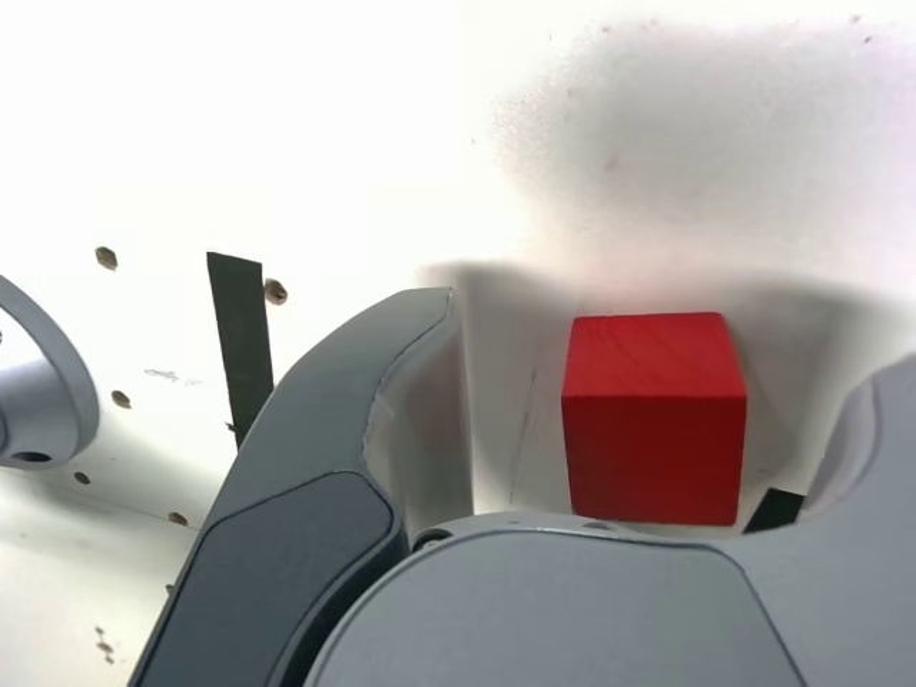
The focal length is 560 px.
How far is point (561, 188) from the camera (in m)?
0.144
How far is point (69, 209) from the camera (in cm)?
18.6
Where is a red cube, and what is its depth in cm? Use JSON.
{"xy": [653, 387], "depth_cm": 12.2}
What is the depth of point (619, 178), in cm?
14.0
